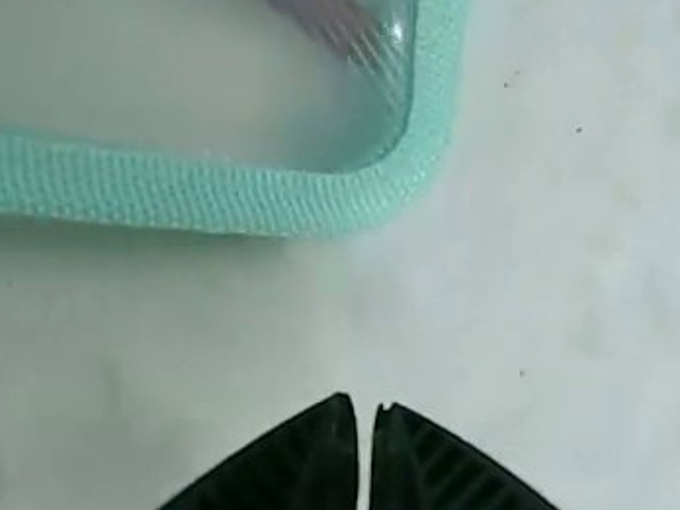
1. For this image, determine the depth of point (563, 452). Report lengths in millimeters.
168 mm
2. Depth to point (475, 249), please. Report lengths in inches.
6.6 in
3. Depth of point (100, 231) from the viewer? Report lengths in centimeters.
16.1 cm
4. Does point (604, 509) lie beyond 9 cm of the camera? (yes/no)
yes
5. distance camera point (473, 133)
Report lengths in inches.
6.7 in
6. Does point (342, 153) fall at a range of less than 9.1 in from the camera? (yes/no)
yes
